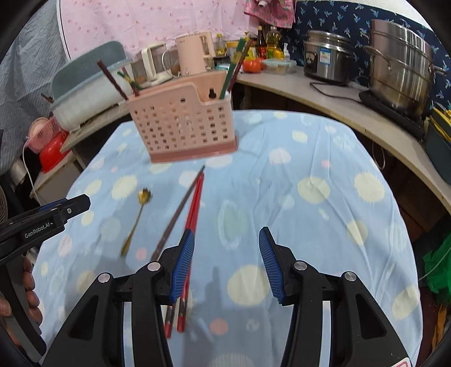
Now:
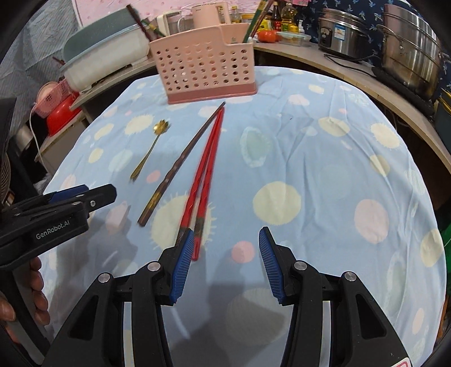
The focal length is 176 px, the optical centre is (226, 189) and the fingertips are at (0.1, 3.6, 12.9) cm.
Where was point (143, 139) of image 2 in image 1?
[129, 207]
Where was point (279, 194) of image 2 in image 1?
[251, 278]
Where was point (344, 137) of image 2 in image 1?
[323, 204]
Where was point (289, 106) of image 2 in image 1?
[269, 166]
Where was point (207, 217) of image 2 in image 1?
[189, 298]
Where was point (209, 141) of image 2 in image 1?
[189, 220]
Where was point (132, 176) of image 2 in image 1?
[122, 253]
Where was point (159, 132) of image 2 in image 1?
[143, 202]
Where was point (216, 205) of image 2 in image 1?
[196, 287]
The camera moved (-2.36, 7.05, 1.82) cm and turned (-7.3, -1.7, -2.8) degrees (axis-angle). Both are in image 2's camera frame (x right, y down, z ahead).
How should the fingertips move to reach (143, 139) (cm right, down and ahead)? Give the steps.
Same point in image 1: (129, 207)
Lens distortion: too large to triangulate
Estimated depth ~ 25.3 cm
Right of the camera ~ -13.6 cm
Down from the camera ~ -8.2 cm
Offset = (right, down, depth) - fingertips = (-13.6, -8.2, 25.3) - (0.1, 3.6, 12.9) = (-13.7, -11.8, 12.4) cm
Between the fingers? no
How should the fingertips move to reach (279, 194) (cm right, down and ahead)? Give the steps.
Same point in image 1: (251, 278)
Lens distortion: too large to triangulate
Estimated depth ~ 16.5 cm
Right of the camera = (x - centre x) * depth / focal length = (279 - 226) * 16.5 / 176 = 5.0 cm
Down from the camera = (y - centre y) * depth / focal length = (194 - 189) * 16.5 / 176 = 0.5 cm
Offset = (right, down, depth) - fingertips = (5.0, 0.5, 16.5) - (0.1, 3.6, 12.9) = (4.9, -3.1, 3.6) cm
Between the fingers? no
